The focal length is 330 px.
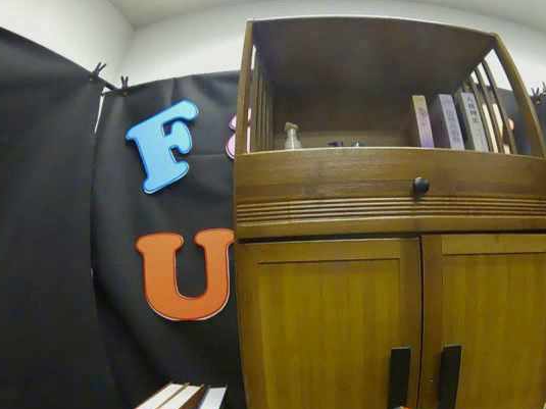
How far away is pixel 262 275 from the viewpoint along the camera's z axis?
0.464 m

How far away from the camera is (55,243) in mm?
808

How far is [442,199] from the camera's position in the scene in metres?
0.458

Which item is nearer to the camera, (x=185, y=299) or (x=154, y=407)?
(x=154, y=407)

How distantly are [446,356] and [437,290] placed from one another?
0.396 ft

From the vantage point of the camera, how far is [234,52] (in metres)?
1.211

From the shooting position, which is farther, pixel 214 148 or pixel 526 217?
pixel 214 148

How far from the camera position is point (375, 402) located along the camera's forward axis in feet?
1.313

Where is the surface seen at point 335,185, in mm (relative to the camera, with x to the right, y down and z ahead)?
(93, -35, 489)

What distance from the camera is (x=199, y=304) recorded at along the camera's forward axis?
93.9 cm

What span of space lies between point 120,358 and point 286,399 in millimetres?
748

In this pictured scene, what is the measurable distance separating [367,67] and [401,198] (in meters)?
0.510

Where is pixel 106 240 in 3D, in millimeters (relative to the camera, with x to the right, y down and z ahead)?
(-555, 105, 984)

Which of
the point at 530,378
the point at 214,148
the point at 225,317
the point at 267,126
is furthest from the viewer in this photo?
the point at 214,148

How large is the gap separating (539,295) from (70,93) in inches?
55.46

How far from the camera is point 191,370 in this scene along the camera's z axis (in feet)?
2.903

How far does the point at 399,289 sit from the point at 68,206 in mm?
952

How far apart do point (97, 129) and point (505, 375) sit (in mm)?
1437

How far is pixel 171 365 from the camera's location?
891 mm

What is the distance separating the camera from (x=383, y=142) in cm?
90.1

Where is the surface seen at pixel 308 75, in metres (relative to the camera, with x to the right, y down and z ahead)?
(0.084, -0.405, 0.832)

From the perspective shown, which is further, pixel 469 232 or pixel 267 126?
pixel 267 126

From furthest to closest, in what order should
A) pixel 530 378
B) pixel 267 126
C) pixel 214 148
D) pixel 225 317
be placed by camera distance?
1. pixel 214 148
2. pixel 225 317
3. pixel 267 126
4. pixel 530 378
